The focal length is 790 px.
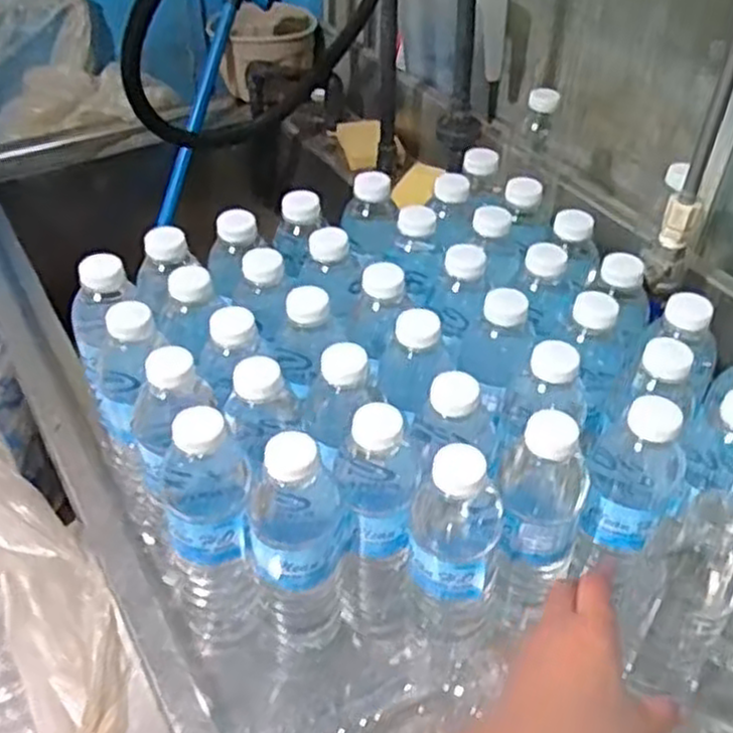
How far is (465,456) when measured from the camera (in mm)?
462

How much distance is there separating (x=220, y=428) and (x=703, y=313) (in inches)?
13.76

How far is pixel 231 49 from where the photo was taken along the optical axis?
1.210 metres

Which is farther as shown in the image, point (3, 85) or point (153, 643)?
point (3, 85)

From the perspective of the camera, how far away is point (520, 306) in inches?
22.20

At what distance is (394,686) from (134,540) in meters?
0.249

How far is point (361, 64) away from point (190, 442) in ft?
2.908

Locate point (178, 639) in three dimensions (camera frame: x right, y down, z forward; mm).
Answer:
(-142, 207, 595)

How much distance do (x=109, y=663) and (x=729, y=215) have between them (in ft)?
2.418

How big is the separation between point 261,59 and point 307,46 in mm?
75

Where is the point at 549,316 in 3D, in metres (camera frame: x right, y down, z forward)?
(0.146, -0.040, 0.628)

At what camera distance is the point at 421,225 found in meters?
0.649

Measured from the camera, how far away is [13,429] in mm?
1409

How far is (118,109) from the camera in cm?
120.0

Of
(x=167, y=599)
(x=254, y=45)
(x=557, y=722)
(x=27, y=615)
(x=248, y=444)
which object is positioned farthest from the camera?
(x=254, y=45)

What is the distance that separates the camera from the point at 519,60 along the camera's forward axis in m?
1.085

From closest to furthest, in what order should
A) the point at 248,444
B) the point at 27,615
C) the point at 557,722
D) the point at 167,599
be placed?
the point at 557,722, the point at 248,444, the point at 167,599, the point at 27,615

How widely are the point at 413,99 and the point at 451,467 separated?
0.782m

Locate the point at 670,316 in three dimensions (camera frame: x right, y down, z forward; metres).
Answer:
(0.221, -0.036, 0.571)

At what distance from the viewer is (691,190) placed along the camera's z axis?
65.3 cm

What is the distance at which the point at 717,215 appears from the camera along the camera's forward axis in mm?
836

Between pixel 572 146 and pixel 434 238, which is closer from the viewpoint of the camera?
pixel 434 238
